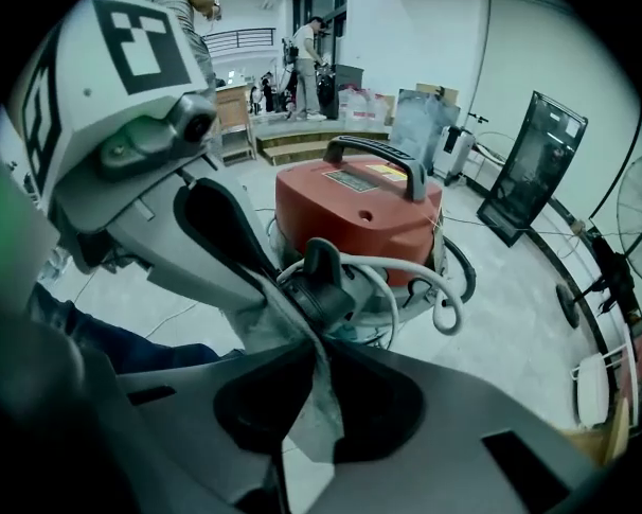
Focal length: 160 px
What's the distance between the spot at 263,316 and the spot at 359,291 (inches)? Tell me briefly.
roughly 3.4 inches
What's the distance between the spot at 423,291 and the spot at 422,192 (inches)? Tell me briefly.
roughly 4.7 inches
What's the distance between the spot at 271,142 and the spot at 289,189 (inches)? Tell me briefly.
roughly 70.3 inches
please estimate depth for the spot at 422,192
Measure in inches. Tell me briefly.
Close to 5.9 inches.
